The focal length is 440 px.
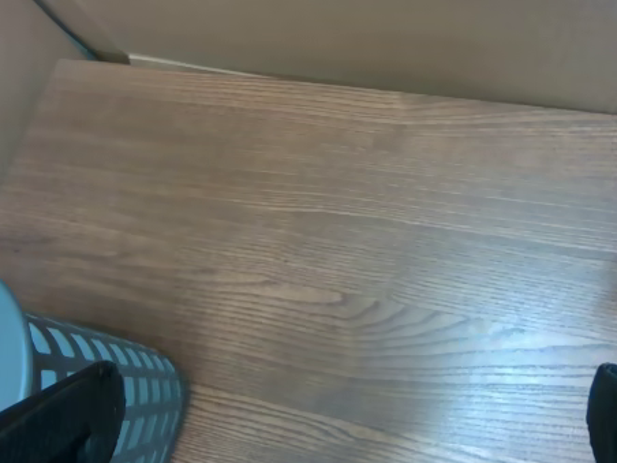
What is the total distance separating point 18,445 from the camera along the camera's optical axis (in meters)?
0.07

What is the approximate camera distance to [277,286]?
19.52 inches

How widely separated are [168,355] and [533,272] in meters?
0.40

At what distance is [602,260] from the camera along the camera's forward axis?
1.403ft

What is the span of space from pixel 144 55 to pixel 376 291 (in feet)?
1.61

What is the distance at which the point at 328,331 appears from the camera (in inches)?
18.45

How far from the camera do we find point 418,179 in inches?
19.61

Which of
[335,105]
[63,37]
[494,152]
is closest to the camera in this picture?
[494,152]

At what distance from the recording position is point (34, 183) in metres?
0.61

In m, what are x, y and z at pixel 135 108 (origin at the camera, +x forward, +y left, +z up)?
(0.616, 0.229, 0.165)

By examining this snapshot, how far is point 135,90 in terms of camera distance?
62.6cm

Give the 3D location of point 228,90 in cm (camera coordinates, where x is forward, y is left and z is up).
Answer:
(59.3, 10.3, 18.4)

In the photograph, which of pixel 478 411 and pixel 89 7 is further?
pixel 89 7

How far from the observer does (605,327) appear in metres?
0.41

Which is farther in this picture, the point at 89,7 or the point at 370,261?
the point at 89,7

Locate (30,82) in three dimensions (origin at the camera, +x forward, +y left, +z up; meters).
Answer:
(0.666, 0.392, 0.212)

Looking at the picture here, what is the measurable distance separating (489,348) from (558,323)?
0.07m

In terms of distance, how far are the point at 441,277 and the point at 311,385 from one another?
0.17m

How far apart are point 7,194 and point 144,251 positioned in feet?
0.73

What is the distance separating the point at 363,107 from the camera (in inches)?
21.35

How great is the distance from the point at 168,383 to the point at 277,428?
11.7 centimetres

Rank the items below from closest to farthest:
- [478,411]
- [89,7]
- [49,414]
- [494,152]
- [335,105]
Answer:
[49,414]
[478,411]
[494,152]
[335,105]
[89,7]

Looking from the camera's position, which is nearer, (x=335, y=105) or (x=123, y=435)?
(x=123, y=435)
